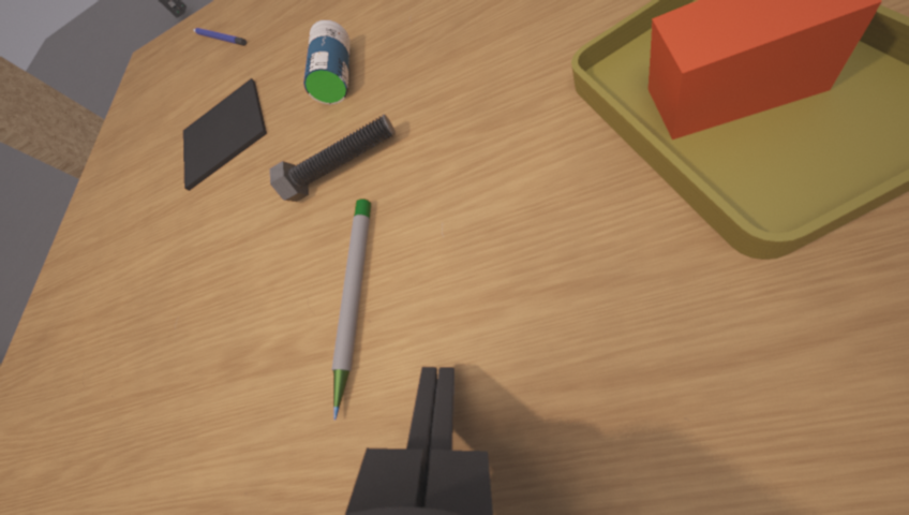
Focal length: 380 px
- the tray located at (769,147) vertical alignment error from the tool axis, hand camera: 106 millimeters up
- distance, fingertips to the tile located at (222,134): 328 millimeters
- TCP proximity winner the block located at (748,56) vs the battery located at (327,62): the block
- jaw alignment to the bolt located at (327,160): 82 millimeters to the left and 99 millimeters up
- the tray located at (769,147) L/R of the gripper: right
- the pen located at (351,302) left or right of hand: left
- pixel (270,343) lateral offset from the jaws: 108 millimeters to the left
- pixel (723,245) side-to-side offset from the jaws: 121 millimeters to the right
